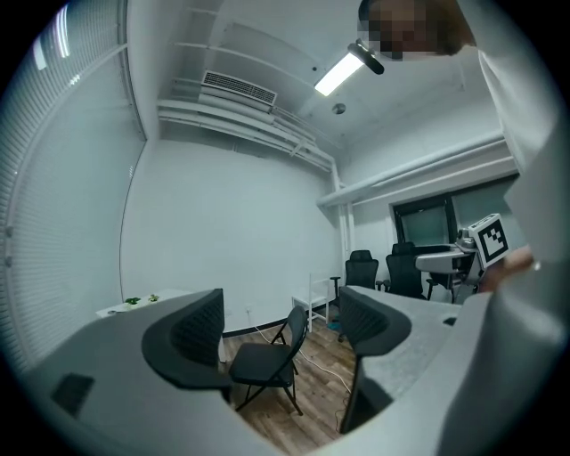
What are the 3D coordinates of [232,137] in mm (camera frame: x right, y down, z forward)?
(-853, -1463, 1902)

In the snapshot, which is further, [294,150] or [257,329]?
[294,150]

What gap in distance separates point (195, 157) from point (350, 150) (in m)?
2.766

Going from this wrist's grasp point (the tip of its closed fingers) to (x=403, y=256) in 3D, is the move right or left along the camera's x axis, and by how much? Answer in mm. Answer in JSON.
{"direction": "right", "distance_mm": 1671}

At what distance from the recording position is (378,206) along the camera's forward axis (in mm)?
2021

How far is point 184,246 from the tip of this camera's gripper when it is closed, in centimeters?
171.1

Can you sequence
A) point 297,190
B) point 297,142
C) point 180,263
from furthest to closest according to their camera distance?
point 297,190 > point 297,142 > point 180,263

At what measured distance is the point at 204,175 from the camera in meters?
1.603

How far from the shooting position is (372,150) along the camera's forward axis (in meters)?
1.957

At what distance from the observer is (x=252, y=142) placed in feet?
6.863

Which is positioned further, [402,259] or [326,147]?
[326,147]

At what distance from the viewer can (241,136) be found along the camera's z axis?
1.701m

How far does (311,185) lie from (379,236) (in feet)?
5.236

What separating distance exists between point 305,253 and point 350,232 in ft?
2.923

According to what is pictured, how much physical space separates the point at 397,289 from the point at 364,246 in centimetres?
91.7

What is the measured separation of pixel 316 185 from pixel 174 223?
8.420 feet

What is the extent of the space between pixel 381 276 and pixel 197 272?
2.671 m

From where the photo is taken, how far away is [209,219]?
1557 mm

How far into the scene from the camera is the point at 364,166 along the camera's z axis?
2.080 m

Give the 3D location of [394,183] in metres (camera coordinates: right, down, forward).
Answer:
(1.611, -0.616, 1.552)

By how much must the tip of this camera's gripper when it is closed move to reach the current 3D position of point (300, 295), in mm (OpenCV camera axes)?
(265, 1062, 1868)

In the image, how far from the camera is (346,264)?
2.054 m

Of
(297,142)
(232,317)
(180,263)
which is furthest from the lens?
(297,142)

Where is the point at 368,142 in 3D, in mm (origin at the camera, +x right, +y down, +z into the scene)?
(1594, -1557, 2026)

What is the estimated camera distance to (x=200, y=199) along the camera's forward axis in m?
1.538

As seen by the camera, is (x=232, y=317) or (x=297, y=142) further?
(x=297, y=142)

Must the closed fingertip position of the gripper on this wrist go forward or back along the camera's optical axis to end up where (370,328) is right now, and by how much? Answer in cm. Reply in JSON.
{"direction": "back", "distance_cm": 6.2}
